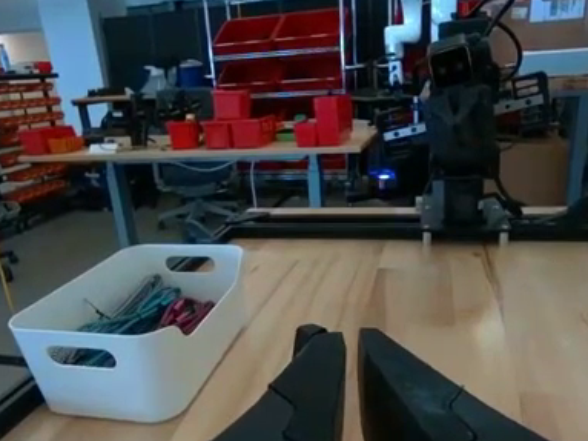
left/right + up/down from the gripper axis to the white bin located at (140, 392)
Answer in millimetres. 142 mm to the left, 161 mm down.
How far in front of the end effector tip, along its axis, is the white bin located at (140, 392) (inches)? 8.9 in.
